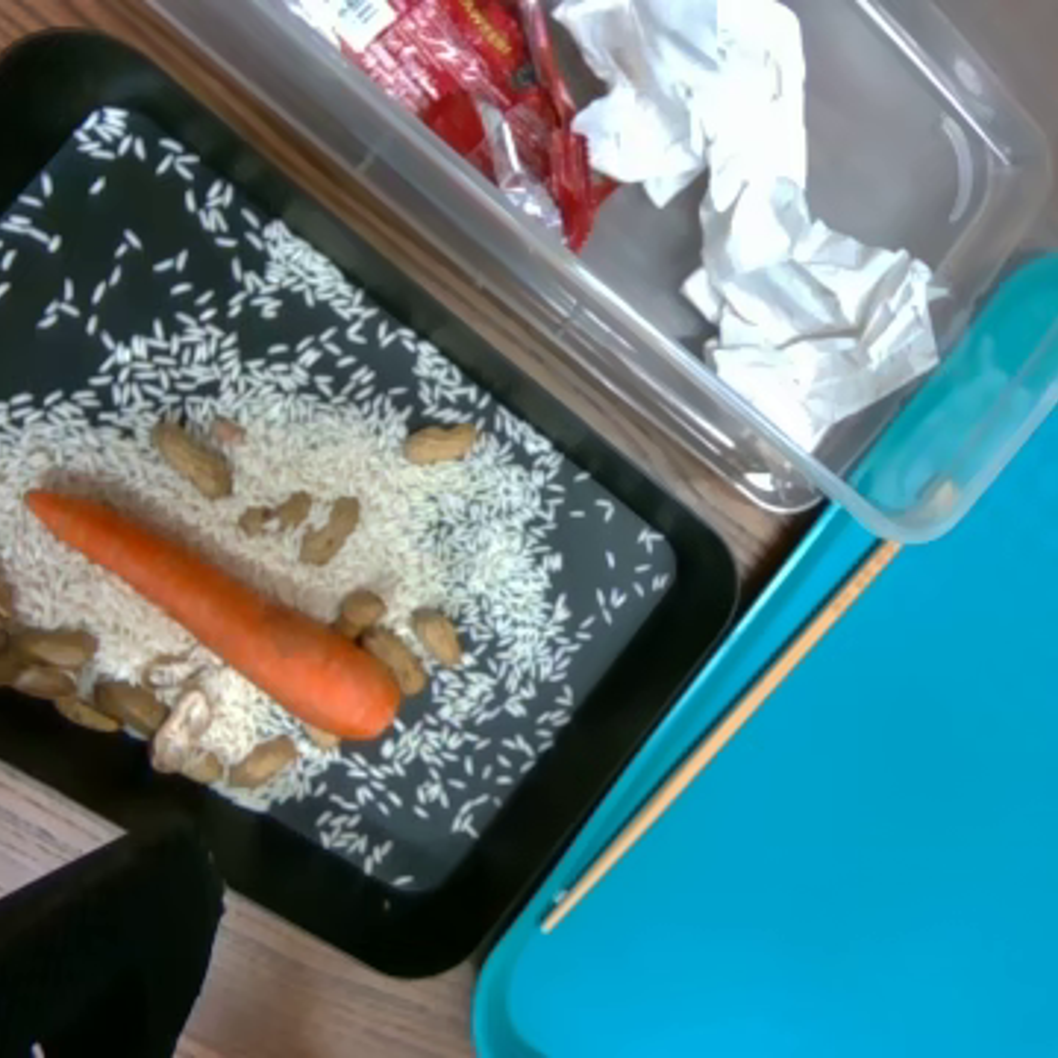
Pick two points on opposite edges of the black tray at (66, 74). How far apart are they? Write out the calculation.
True size ≈ 19.5 cm
Edges: (15, 763), (408, 283)
Size in the image = √((408 − 15)² + (763 − 283)²) = 620 px
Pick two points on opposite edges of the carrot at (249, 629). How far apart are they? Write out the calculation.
True size ≈ 12.9 cm
Edges: (41, 490), (388, 722)
Size in the image = √((388 − 41)² + (722 − 490)²) = 417 px
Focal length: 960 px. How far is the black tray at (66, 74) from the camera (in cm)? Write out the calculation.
Distance from the camera = focal length × true size ÷ size in the image = 960 × 19.5 ÷ 620 = 30.2 cm
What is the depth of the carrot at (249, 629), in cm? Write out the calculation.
Distance from the camera = focal length × true size ÷ size in the image = 960 × 12.9 ÷ 417 = 29.7 cm
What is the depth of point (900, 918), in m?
0.418
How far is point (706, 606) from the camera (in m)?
0.365
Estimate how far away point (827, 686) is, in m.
0.393
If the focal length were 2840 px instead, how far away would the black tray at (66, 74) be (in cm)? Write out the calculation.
Distance from the camera = focal length × true size ÷ size in the image = 2840 × 19.5 ÷ 620 = 89.3 cm
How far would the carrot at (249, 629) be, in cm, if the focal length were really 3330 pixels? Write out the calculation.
Distance from the camera = focal length × true size ÷ size in the image = 3330 × 12.9 ÷ 417 = 103.0 cm
